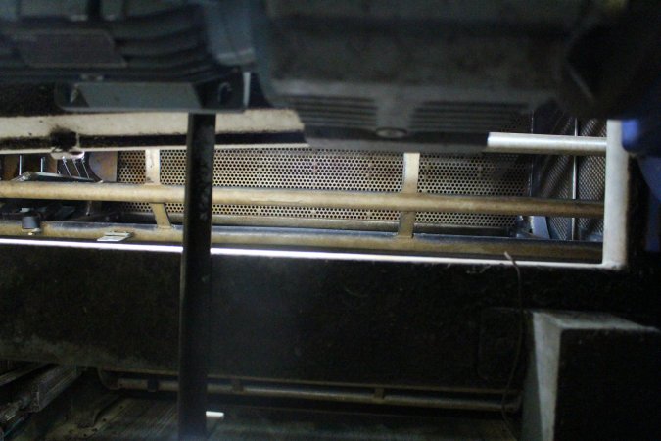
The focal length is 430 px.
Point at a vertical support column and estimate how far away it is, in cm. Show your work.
Position in the image: (616, 199)
Endpoints: (616, 121), (616, 268)
Apparent size = 268 - 121 = 147 px
Physical size ≈ 30.8 cm
Depth = focal length · physical size / apparent size = 430 · 30.8 / 147 = 90.1 cm
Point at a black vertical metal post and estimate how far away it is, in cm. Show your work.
Position in the image: (195, 278)
Endpoints: (186, 440), (201, 117)
Apparent size = √((201 - 186)² + (440 - 117)²) = 323 px
Physical size ≈ 61.4 cm
Depth = focal length · physical size / apparent size = 430 · 61.4 / 323 = 81.7 cm
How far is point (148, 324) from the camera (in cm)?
94.7
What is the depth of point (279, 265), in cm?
92.4
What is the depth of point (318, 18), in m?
0.534
